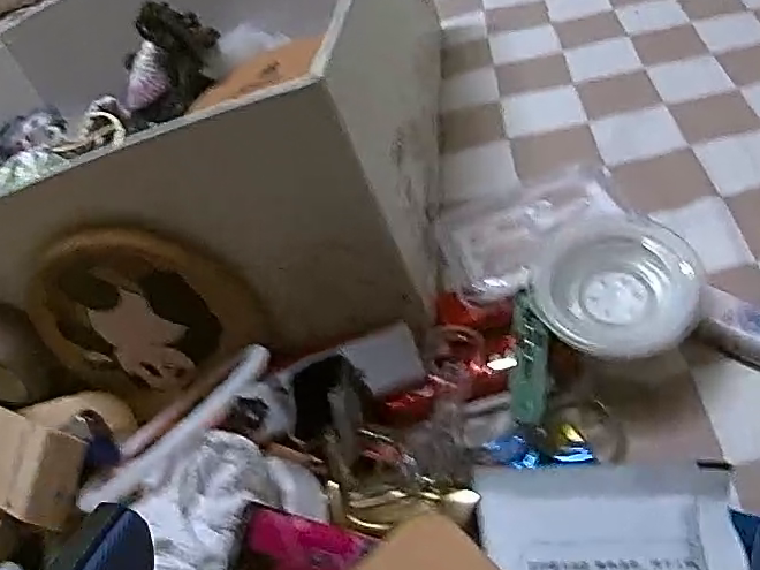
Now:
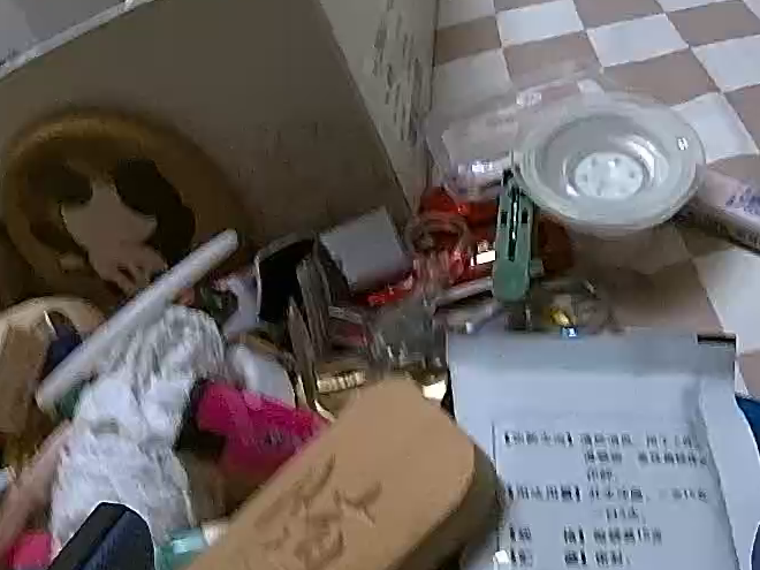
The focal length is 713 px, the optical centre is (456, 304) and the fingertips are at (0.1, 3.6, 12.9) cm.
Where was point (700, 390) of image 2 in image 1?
[699, 513]
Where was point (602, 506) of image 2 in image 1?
out of view
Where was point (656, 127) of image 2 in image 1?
[661, 249]
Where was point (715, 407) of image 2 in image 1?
[712, 528]
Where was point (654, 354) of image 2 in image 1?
[659, 480]
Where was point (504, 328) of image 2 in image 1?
[521, 448]
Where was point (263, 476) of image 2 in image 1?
out of view
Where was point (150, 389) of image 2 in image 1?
[198, 509]
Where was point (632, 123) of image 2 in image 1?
[639, 245]
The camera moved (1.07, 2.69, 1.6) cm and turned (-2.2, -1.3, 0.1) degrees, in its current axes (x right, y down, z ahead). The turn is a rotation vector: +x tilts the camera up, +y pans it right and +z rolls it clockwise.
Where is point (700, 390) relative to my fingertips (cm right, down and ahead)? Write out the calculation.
Match in image 1: (699, 513)
Lens distortion: too large to triangulate
Depth by eye ≈ 15.2 cm
Right of the camera ≈ 5.5 cm
Down from the camera ≈ 1.9 cm
From the fingertips = (right, down, depth) - fingertips = (5.5, 1.9, 15.2) - (0.1, 3.6, 12.9) = (5.4, -1.7, 2.3) cm
Between the fingers? no
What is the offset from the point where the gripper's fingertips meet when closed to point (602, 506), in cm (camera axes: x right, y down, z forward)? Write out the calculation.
Match in image 1: out of view, so can't triangulate
Depth by eye ≈ 12.6 cm
Right of the camera ≈ 2.7 cm
Down from the camera ≈ 3.7 cm
From the fingertips = (right, down, depth) - fingertips = (2.7, 3.7, 12.6) - (0.1, 3.6, 12.9) = (2.6, 0.1, -0.3) cm
Between the fingers? maybe
